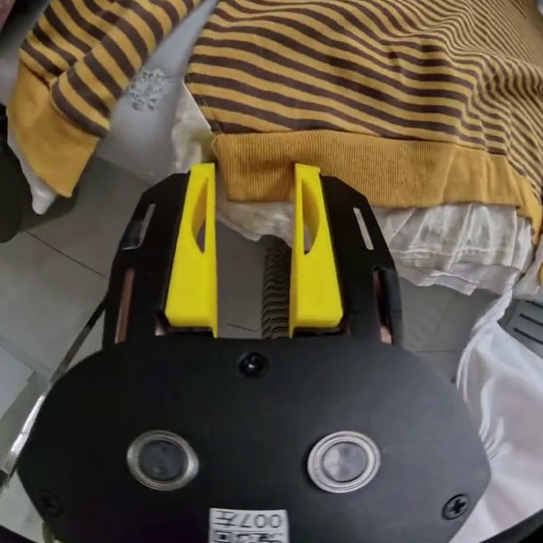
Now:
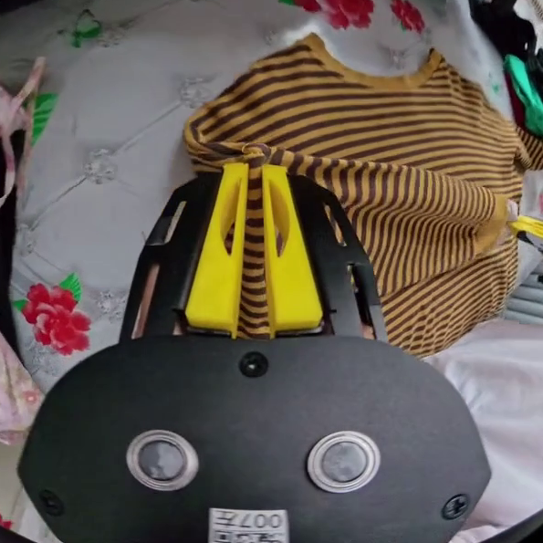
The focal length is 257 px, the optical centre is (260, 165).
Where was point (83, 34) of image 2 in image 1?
out of view
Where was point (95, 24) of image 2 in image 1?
out of view
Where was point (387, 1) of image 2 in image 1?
out of view
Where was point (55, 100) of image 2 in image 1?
out of view
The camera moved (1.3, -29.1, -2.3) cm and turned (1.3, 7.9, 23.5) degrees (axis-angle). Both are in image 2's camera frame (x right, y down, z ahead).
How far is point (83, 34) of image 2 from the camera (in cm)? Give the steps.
Match in image 1: out of view, so can't triangulate
Estimated depth ≈ 22.4 cm
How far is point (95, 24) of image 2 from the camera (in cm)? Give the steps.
Match in image 1: out of view, so can't triangulate
Estimated depth ≈ 22.8 cm
